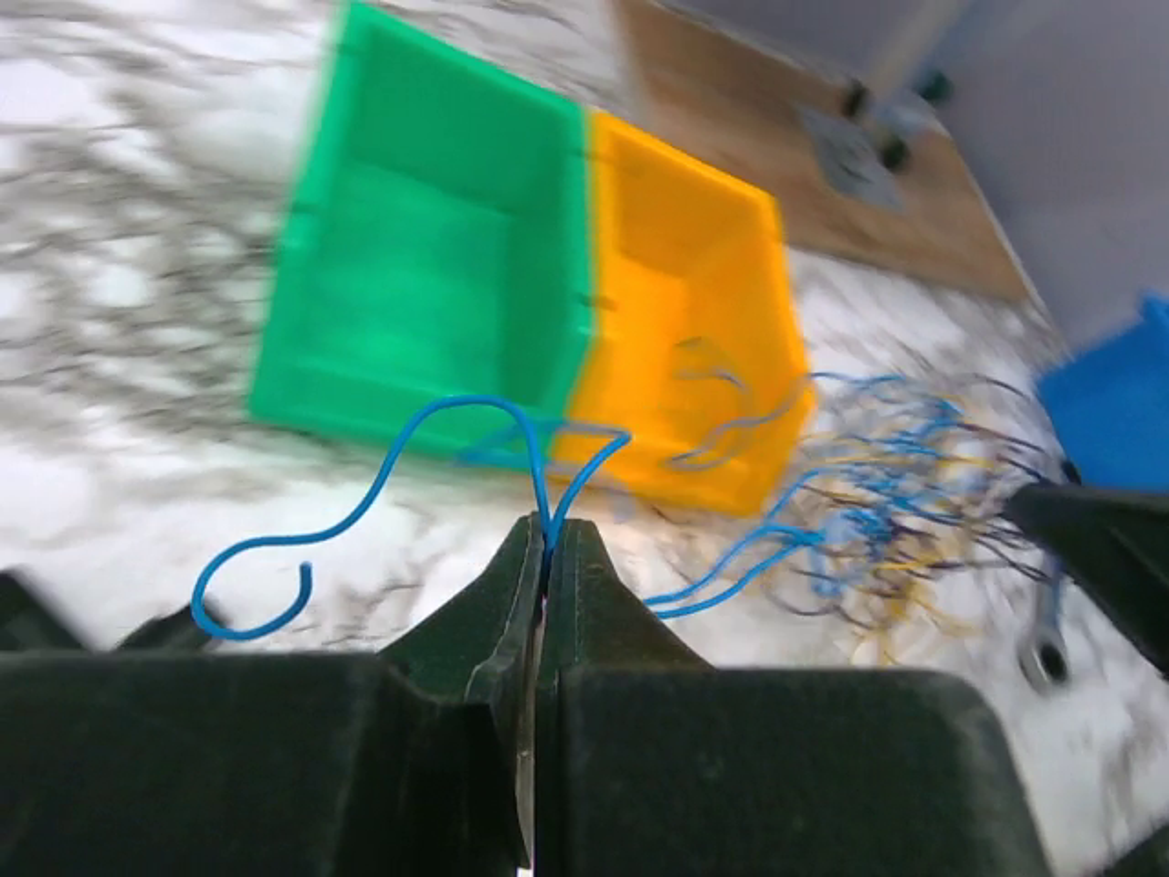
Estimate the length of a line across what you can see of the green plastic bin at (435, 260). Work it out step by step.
Physical size ≈ 11.8 cm
Edge pixels: (288, 207), (590, 274)
Size in the image = √((590 − 288)² + (274 − 207)²) = 309 px
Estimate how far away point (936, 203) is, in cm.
68.5
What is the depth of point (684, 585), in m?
0.356
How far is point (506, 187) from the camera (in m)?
0.383
